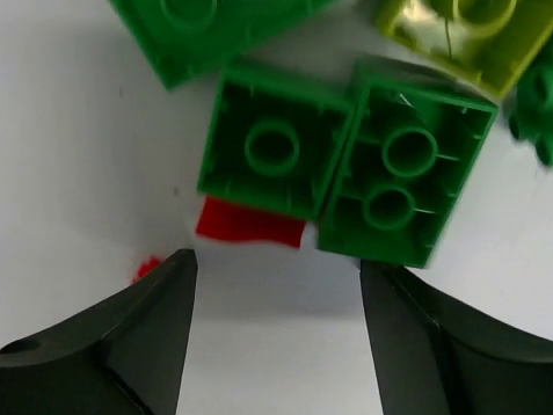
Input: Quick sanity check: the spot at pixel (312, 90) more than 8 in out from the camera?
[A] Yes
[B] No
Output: B
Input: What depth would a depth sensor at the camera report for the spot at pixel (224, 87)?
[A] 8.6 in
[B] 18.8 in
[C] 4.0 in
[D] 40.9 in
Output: C
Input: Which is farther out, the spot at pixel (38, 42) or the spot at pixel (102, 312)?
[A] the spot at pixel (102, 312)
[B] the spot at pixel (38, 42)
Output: B
